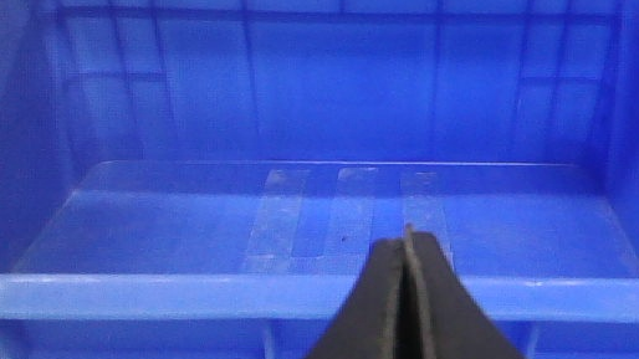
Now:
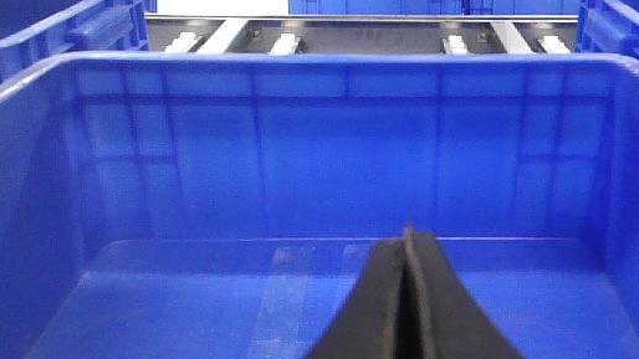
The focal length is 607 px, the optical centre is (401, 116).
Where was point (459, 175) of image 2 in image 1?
[458, 98]
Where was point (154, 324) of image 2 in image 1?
[145, 241]
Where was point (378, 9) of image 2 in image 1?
out of view
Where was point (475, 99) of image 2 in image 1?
[476, 18]
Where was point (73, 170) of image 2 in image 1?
[58, 86]
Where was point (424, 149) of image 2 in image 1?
[422, 70]
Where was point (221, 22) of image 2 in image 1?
out of view
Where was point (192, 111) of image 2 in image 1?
[180, 25]
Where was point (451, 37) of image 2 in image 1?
out of view
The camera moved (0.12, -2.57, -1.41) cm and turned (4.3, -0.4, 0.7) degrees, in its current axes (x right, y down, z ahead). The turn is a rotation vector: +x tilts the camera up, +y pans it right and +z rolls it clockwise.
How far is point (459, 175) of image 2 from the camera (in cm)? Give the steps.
Same point in image 1: (458, 98)
Lens distortion: small
Corrected for the turn = (458, 98) rotated by (-4.3, 0.4, -0.7) degrees = (462, 143)
Disparity in y = 143 - 175 = -32 px
Pixels from centre = 143 - 116 = 27 px
Depth = (focal length * move down - pixels from centre * move ahead) / disparity = (607 * (-2.57) - 27 * (-1.41)) / (-32) = (-1559.99 - (-38.07)) / (-32) = -1521.92 / (-32) = 47.6 cm
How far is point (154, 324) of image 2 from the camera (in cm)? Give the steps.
Same point in image 1: (145, 241)
Lens distortion: small
Corrected for the turn = (145, 241) rotated by (-4.3, 0.4, -0.7) degrees = (147, 292)
Disparity in y = 292 - 324 = -32 px
Pixels from centre = 292 - 116 = 176 px
Depth = (focal length * move down - pixels from centre * move ahead) / disparity = (607 * (-2.57) - 176 * (-1.41)) / (-32) = (-1559.99 - (-248.16)) / (-32) = -1311.83 / (-32) = 41.0 cm
